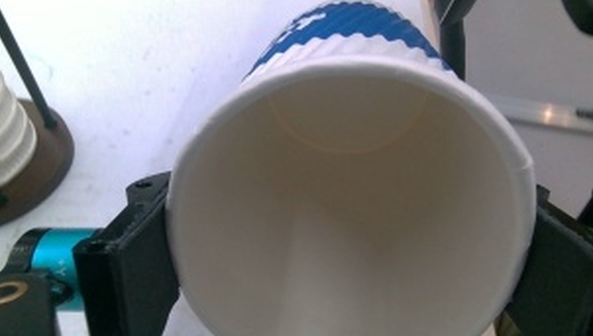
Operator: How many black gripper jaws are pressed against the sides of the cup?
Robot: Two black jaws are against the cup, one on each side.
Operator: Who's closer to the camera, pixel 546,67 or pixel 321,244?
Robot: pixel 321,244
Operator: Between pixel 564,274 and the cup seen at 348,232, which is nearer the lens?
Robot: pixel 564,274
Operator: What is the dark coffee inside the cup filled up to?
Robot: There is no coffee in the cup; its inside is empty.
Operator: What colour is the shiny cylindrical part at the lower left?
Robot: Teal blue, with black.
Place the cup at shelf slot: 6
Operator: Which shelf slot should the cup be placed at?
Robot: The cup should be placed at shelf slot 6.
